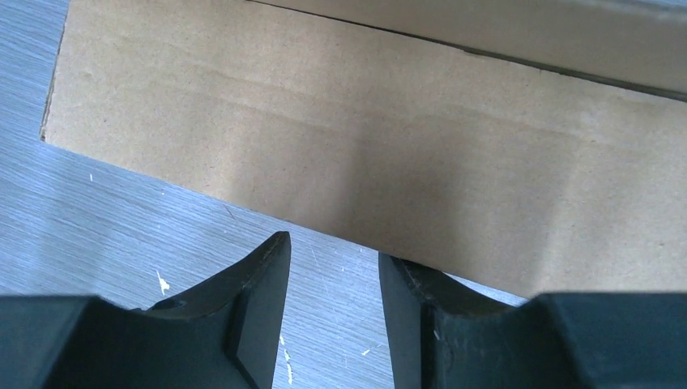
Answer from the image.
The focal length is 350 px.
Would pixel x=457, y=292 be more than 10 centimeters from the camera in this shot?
Nope
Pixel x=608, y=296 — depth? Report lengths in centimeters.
3.4 centimeters
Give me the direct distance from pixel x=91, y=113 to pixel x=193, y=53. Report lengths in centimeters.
4.1 centimeters
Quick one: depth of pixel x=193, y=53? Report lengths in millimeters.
112 millimeters
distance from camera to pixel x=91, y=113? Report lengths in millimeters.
117 millimeters
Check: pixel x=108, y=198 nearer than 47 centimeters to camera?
Yep
